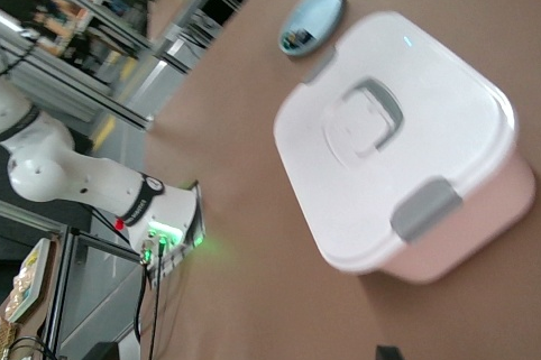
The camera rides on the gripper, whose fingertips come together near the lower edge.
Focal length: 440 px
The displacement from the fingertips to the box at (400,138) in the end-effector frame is 14.2 centimetres right, 8.7 centimetres up and 31.0 centimetres forward.
